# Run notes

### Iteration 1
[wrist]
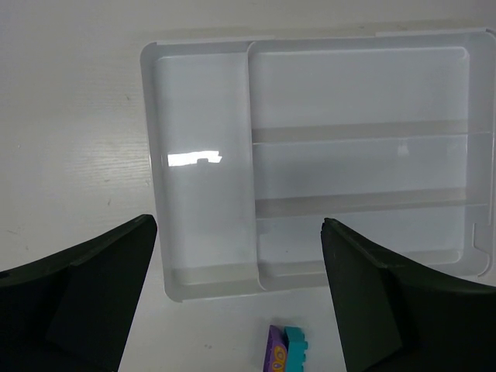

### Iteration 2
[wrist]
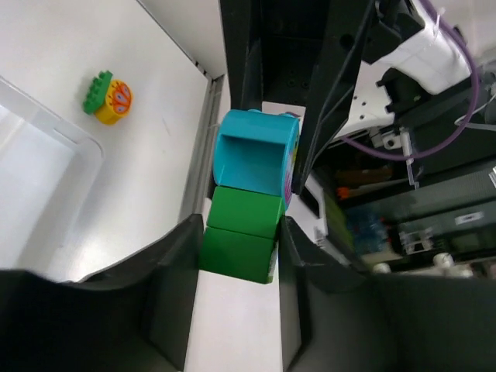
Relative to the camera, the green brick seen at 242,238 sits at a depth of 130mm.
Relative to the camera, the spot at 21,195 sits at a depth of 312mm.
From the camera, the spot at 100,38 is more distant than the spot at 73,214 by 164mm.
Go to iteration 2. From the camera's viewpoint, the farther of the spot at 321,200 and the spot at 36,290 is the spot at 321,200.
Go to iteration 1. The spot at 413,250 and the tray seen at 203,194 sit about 265mm from each other.
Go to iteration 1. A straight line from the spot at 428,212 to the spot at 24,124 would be 478mm long.
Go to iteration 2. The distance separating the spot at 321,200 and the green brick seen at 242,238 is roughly 1033mm.
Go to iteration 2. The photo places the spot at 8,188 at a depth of 304mm.
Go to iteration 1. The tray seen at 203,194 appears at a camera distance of 352mm.
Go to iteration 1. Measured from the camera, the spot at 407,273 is 78mm away.
